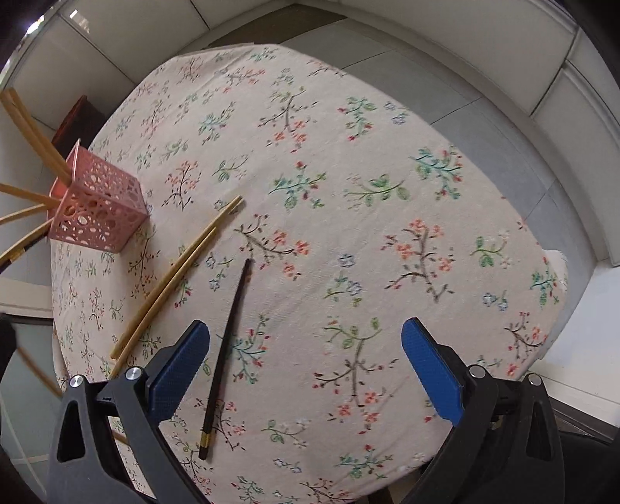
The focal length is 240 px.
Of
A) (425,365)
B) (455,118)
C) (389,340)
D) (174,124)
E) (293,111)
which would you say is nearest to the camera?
(425,365)

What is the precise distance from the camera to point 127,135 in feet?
0.830

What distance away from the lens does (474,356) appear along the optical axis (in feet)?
0.413

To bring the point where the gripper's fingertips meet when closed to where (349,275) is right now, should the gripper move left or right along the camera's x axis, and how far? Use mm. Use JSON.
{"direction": "right", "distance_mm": 28}

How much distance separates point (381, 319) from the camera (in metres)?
0.147

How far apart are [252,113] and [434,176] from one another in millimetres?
177

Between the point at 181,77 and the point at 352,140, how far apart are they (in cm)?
29.9

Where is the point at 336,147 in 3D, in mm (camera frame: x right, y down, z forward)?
(25, -86, 175)

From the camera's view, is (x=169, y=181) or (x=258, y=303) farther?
(x=169, y=181)

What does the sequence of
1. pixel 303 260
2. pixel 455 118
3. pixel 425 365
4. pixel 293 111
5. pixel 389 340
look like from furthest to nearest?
pixel 455 118
pixel 293 111
pixel 303 260
pixel 389 340
pixel 425 365

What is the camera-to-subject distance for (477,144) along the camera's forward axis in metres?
0.399

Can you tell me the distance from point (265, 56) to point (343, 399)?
0.369 metres

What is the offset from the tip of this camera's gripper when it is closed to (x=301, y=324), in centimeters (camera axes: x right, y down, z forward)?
(-0.4, 1.0, 2.8)

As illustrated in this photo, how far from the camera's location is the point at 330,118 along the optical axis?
0.181m

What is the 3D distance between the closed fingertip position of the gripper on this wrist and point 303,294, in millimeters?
34

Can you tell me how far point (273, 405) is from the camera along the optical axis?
15.1 centimetres

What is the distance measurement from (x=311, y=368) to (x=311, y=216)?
10.6 centimetres

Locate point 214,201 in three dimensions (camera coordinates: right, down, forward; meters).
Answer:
(-0.078, -0.047, 0.191)

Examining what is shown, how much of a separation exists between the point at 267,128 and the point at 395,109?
4.58 inches

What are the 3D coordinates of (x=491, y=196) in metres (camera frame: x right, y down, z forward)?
(0.145, -0.047, 0.141)

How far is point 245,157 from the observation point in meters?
0.193

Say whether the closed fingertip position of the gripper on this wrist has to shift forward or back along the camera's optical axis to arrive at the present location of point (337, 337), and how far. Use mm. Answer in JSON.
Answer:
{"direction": "forward", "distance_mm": 22}

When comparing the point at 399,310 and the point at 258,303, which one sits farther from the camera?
the point at 258,303

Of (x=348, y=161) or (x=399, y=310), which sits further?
(x=348, y=161)

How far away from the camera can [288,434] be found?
5.66 inches

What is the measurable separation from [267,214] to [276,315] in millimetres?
74

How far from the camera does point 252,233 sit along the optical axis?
177 mm
